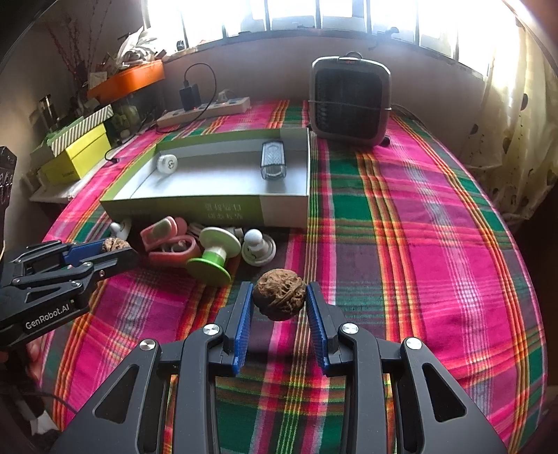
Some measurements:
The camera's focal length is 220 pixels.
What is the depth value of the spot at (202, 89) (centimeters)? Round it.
Roughly 53 cm.
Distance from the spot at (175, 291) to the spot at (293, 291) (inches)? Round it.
I get 4 in.
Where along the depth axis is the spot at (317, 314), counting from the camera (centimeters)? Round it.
It's roughly 9 cm from the lens.
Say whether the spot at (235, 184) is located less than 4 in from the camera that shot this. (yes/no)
no
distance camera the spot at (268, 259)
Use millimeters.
The depth is 155 mm.
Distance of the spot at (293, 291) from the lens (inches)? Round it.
Approximately 4 in.
